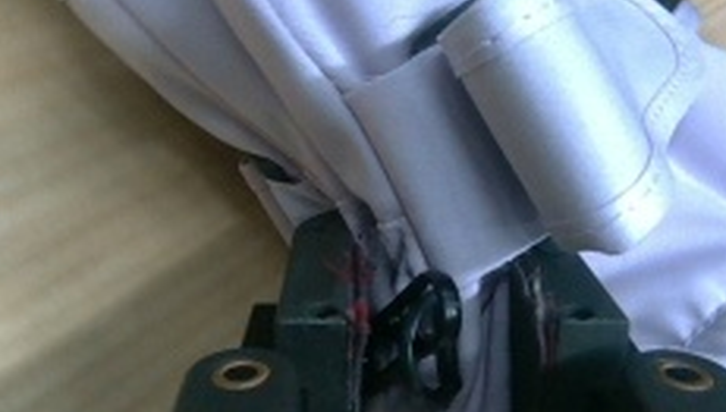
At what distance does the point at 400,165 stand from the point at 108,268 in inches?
2.38

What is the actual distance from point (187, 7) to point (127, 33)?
0.010 metres

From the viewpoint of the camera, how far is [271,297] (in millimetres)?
128

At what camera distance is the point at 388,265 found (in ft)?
0.308

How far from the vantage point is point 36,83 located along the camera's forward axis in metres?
0.126

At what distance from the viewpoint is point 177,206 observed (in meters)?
0.128

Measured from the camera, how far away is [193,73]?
0.094 metres

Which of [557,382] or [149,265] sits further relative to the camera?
[149,265]

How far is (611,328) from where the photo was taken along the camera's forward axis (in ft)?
0.254

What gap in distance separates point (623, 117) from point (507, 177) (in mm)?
15

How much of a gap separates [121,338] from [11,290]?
0.019m

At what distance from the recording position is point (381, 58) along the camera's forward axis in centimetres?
8.5

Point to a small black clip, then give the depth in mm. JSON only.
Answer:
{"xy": [419, 338], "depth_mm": 89}

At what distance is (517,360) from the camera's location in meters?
0.086

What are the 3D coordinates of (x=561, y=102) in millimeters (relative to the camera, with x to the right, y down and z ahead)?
(22, -11, 76)

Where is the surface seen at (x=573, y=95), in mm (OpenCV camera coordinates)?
(23, -12, 76)

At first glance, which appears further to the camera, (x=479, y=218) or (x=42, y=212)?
(x=42, y=212)
